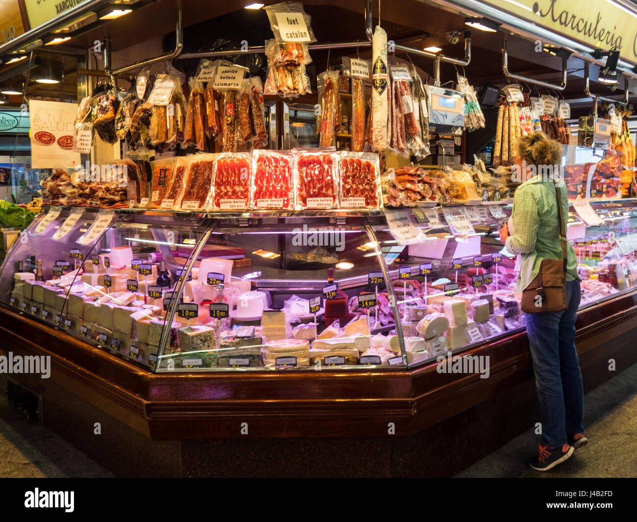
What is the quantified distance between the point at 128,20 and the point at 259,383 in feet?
8.01

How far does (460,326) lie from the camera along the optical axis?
326 cm

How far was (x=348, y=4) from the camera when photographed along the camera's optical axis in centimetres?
332

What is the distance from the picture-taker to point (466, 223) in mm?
3432

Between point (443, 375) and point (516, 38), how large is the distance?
258 centimetres

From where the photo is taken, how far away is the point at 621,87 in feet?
19.9

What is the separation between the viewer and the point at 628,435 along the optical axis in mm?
3871

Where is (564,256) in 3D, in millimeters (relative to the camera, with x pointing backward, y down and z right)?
(-3271, -29, 1455)

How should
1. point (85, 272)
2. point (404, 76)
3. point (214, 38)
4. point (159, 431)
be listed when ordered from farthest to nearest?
point (214, 38) → point (85, 272) → point (404, 76) → point (159, 431)

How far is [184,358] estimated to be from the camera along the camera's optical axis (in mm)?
2812

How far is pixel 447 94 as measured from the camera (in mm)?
3486

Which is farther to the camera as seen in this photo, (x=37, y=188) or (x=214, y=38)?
(x=37, y=188)

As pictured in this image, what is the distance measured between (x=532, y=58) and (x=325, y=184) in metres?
2.83

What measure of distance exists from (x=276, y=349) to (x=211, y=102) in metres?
1.52

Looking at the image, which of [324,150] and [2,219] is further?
[2,219]

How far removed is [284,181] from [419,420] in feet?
4.78

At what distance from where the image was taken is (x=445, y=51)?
4.96m

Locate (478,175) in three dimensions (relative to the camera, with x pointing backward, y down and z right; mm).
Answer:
(-3949, -613, 1143)

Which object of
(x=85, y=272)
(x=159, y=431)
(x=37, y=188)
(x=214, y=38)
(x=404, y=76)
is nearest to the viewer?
(x=159, y=431)

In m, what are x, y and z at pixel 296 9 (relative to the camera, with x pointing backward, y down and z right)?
(-3.01, -1.37, -0.12)

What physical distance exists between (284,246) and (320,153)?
574mm

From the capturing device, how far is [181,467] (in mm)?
2768

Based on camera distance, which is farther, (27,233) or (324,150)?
(27,233)
